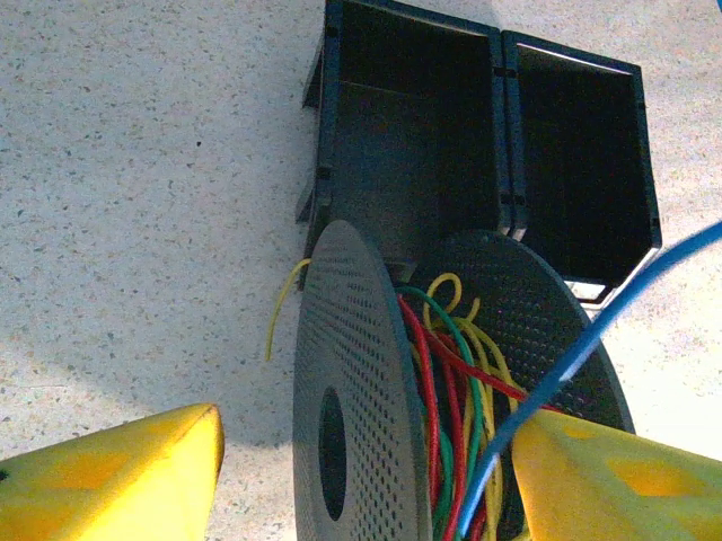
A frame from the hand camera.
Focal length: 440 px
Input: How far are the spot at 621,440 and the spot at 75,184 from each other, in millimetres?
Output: That's roughly 310 mm.
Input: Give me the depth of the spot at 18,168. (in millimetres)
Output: I'd say 265 mm.
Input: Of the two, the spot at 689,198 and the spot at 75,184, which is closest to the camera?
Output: The spot at 75,184 is in front.
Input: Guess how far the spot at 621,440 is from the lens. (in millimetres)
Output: Its depth is about 74 mm.
